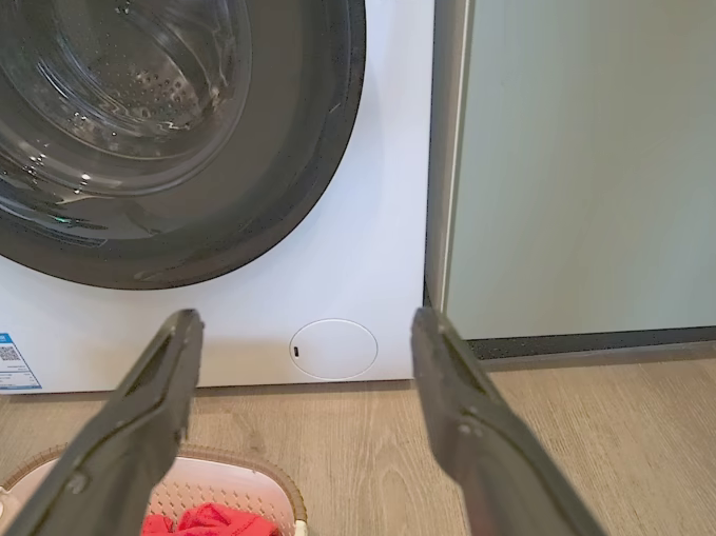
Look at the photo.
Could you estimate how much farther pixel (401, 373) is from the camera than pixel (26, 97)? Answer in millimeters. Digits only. 245
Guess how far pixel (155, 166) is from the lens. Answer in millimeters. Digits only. 518
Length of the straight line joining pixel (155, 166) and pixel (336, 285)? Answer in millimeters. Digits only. 243
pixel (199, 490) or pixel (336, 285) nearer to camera pixel (199, 490)
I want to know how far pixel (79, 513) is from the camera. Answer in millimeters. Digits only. 67
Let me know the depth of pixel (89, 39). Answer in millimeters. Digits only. 445
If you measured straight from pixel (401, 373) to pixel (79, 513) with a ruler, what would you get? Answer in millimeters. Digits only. 664
